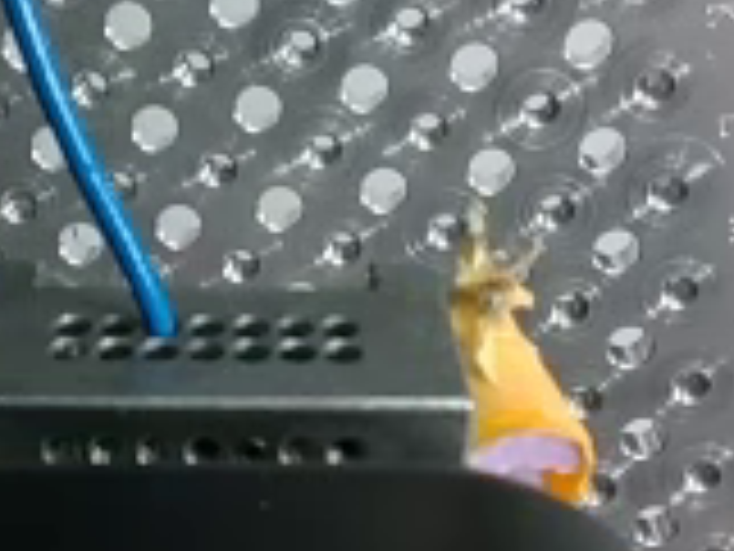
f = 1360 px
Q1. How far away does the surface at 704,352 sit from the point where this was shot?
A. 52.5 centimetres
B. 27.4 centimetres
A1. B

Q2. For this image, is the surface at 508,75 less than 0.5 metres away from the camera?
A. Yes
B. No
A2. A

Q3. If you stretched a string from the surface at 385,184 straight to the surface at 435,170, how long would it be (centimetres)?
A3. 1.0 centimetres

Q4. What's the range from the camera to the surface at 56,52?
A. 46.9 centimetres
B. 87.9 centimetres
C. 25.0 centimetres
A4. C

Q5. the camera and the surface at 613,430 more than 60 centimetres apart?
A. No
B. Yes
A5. A

